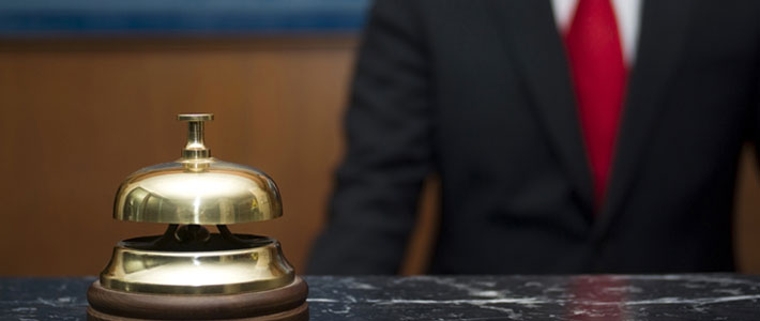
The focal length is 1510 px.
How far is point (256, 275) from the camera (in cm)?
73.1
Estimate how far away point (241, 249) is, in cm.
73.6
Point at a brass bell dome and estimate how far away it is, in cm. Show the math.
Pixel: (197, 188)
Edges: (120, 188), (276, 188)
Span in the image = 276 - 120 = 156 px
Actual span ~ 7.5 cm
Distance = focal length * actual span / span in the image = 1510 * 7.5 / 156 = 72.6 cm
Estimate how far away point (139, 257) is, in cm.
73.3
